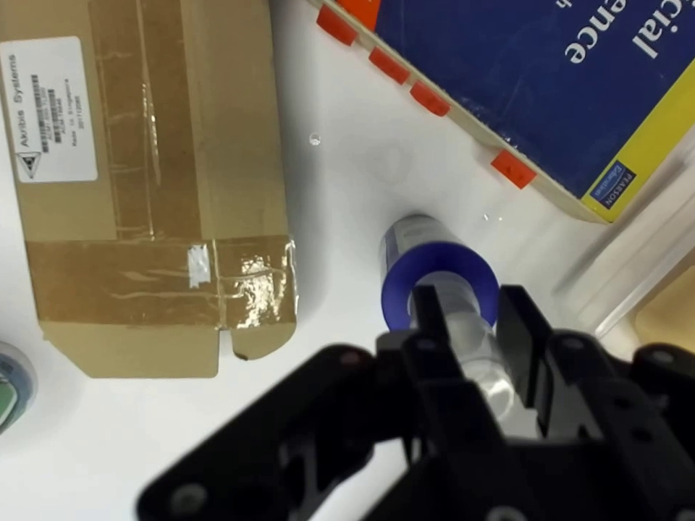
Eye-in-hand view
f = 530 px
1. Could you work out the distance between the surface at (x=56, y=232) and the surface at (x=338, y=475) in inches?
10.3 inches
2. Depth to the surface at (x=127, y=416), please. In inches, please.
15.1 inches
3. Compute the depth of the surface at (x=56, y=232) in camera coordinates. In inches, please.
12.2 inches
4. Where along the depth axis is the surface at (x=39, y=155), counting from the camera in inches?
11.9 inches
